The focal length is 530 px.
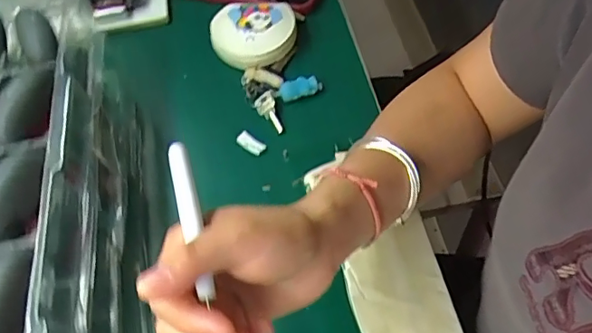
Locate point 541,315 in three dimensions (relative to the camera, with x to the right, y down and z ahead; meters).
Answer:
(0.118, 0.071, 0.256)

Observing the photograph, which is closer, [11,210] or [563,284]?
[563,284]

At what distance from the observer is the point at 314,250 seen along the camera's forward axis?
28.0cm

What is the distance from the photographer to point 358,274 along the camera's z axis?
1.256 feet

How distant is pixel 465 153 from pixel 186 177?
0.705 feet

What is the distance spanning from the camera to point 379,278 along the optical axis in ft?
1.249

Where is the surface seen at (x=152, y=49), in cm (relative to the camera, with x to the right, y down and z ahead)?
(-15.9, -13.0, 58.1)

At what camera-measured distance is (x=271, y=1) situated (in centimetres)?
51.6

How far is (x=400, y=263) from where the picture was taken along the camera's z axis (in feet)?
1.269

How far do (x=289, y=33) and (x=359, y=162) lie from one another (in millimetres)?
194

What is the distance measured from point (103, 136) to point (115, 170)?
1.06 inches

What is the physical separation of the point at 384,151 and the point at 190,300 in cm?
17.1

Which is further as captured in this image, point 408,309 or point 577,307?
point 408,309

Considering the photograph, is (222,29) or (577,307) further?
(222,29)

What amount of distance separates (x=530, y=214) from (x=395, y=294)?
12.4 centimetres

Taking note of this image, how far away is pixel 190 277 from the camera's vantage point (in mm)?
238

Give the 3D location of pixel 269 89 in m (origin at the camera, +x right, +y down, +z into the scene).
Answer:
(-0.024, -0.069, 0.470)

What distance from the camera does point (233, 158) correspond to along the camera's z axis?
0.448m

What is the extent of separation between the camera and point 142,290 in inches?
9.15

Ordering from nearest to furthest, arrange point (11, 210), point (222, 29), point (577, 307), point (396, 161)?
point (577, 307) < point (11, 210) < point (396, 161) < point (222, 29)

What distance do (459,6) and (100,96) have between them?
1.125m

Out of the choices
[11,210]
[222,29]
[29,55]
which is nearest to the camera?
[11,210]

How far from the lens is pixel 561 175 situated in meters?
0.263
